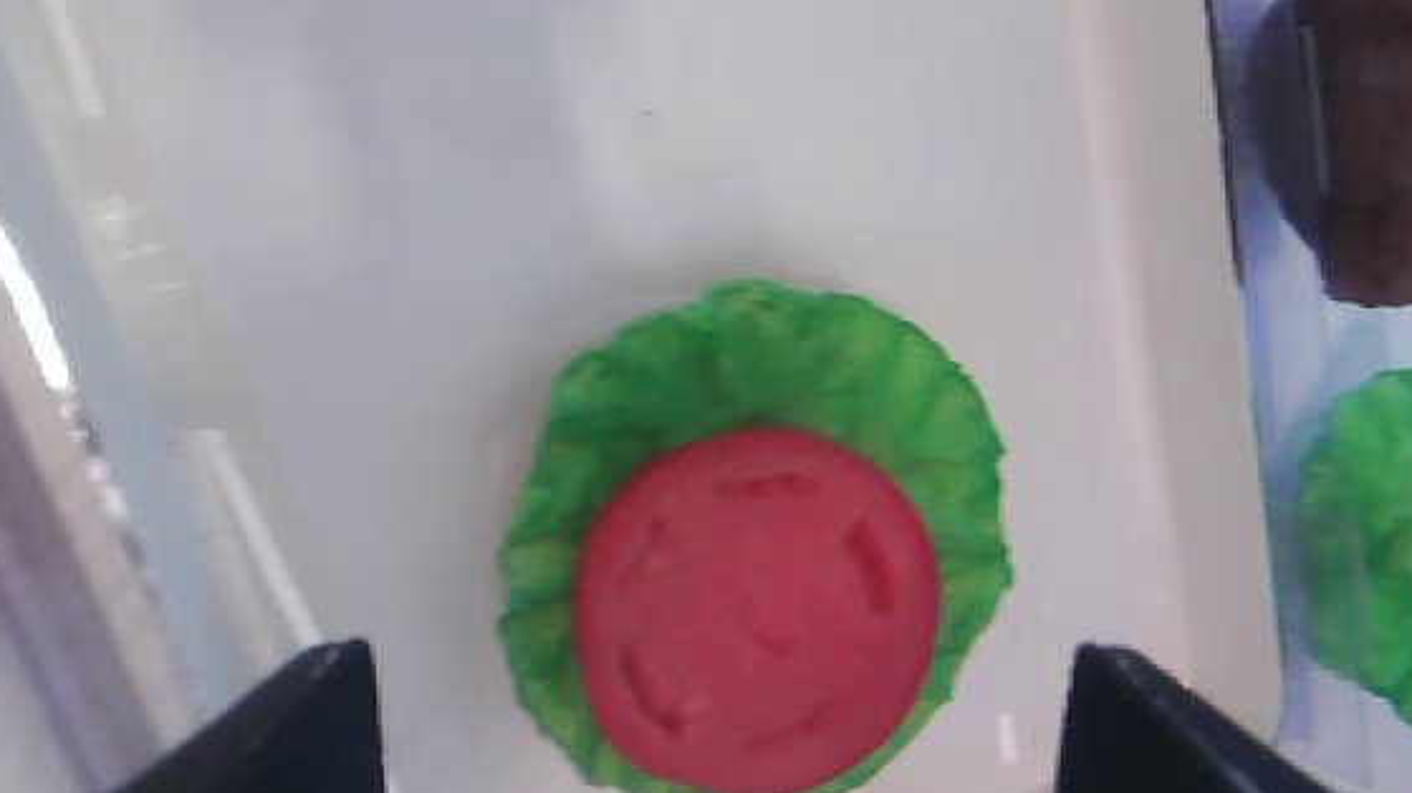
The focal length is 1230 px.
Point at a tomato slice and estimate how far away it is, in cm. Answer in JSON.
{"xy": [759, 594], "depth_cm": 26.1}
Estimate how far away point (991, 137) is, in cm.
29.2
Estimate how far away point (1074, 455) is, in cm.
32.2
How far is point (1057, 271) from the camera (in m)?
0.307
